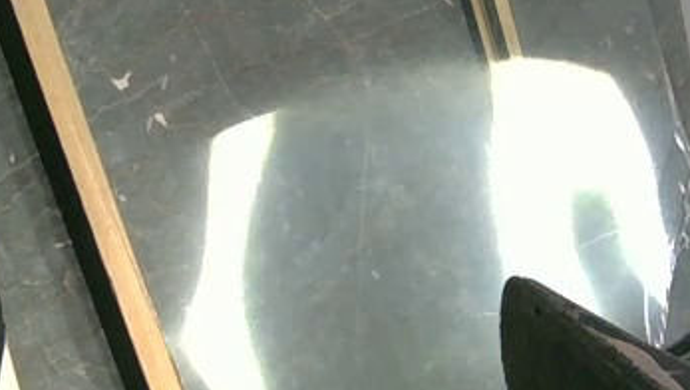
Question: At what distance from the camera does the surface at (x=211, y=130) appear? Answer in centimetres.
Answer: Roughly 41.1 cm.

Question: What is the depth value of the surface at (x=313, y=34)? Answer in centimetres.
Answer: Roughly 46.6 cm.

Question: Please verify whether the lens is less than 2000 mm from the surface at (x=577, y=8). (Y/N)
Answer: Y.

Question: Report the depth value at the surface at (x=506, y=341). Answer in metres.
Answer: Roughly 0.146 m.

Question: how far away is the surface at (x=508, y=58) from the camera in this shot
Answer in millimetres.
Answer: Roughly 599 mm.

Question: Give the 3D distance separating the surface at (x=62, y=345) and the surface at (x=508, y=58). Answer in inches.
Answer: Roughly 14.7 in.

